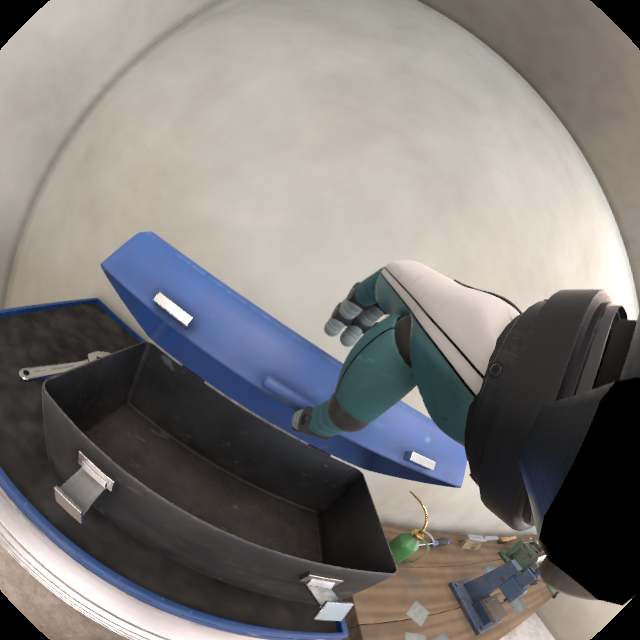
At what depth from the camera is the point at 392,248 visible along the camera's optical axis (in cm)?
53.2

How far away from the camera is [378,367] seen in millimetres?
88

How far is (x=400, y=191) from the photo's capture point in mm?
516

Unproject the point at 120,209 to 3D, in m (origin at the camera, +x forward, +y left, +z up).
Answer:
(0.448, 0.497, 0.275)

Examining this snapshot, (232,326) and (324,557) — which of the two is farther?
(324,557)

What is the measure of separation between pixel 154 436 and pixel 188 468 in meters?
0.07

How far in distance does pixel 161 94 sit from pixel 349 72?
0.53 m

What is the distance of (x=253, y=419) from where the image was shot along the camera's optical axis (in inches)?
13.30

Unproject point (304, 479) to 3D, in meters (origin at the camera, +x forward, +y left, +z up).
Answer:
(0.354, 0.025, -0.259)

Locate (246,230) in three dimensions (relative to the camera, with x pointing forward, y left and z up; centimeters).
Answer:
(49.5, 15.5, 18.9)

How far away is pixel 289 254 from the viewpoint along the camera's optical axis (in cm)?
51.2

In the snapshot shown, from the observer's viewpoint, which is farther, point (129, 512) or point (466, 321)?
point (129, 512)

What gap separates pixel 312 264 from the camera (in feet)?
1.70

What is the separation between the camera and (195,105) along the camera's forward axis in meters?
0.43

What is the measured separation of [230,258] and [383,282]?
45.2 cm

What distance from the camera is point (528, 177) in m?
0.55

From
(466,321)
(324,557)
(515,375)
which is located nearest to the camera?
(515,375)

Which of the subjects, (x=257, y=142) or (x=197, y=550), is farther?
(x=257, y=142)

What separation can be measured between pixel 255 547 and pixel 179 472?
0.20 meters

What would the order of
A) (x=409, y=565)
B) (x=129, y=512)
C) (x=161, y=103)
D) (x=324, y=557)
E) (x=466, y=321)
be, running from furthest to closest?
(x=409, y=565) → (x=161, y=103) → (x=324, y=557) → (x=129, y=512) → (x=466, y=321)

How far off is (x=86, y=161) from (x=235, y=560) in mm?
949

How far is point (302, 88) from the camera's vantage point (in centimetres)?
45.2

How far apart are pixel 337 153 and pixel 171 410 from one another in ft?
1.99
